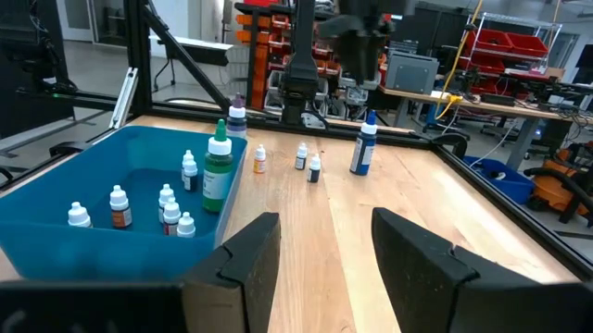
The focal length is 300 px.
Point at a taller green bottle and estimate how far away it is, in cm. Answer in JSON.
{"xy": [219, 157], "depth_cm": 34.5}
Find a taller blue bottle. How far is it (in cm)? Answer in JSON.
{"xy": [367, 135], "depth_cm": 52.7}
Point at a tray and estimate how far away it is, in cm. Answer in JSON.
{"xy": [56, 251], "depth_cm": 22.9}
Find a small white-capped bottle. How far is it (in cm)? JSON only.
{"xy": [79, 218], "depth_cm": 27.0}
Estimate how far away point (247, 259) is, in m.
0.066
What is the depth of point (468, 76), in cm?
258.0
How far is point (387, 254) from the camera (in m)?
0.091
